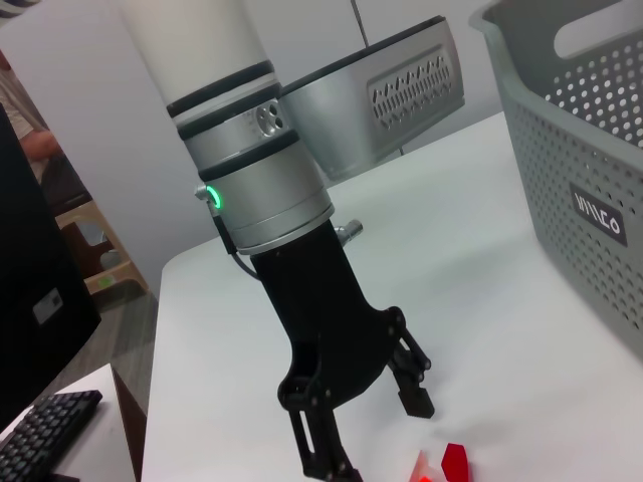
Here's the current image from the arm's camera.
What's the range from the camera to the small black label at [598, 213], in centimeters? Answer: 34.2
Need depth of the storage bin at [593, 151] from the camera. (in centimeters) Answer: 31.6
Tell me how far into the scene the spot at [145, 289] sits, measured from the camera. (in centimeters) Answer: 243.8
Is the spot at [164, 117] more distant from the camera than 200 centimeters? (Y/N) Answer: N
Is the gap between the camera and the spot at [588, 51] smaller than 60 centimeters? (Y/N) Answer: Y
